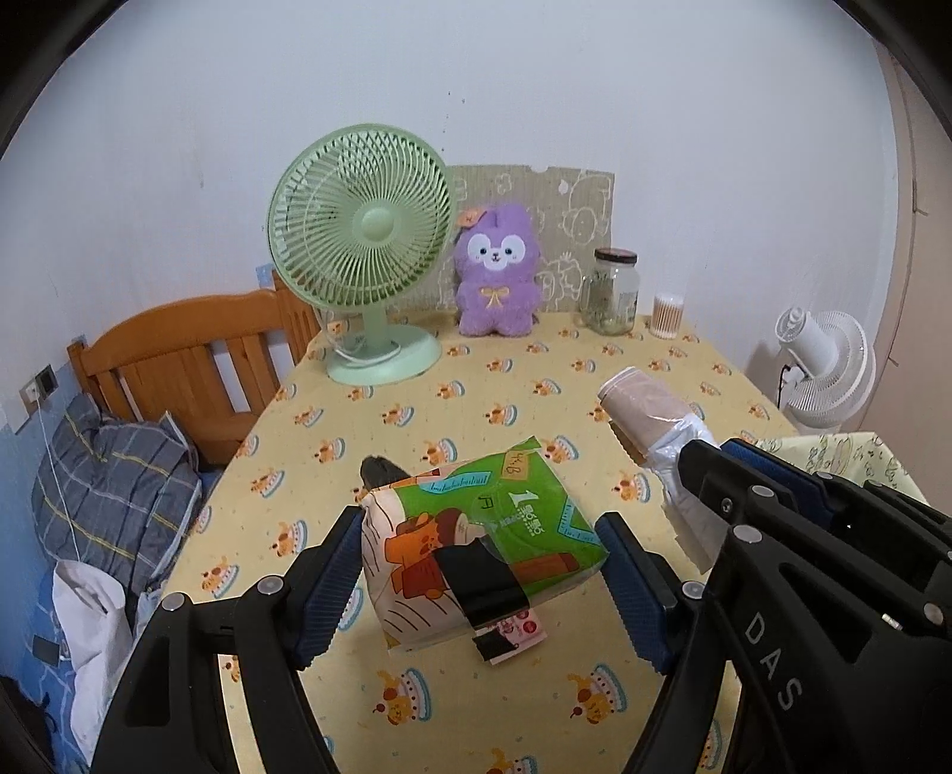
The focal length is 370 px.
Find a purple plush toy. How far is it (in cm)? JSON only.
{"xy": [497, 253], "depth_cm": 53.2}
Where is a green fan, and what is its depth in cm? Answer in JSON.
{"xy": [362, 216], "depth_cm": 31.4}
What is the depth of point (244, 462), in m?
0.348
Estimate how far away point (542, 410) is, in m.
0.411
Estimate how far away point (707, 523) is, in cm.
10.8
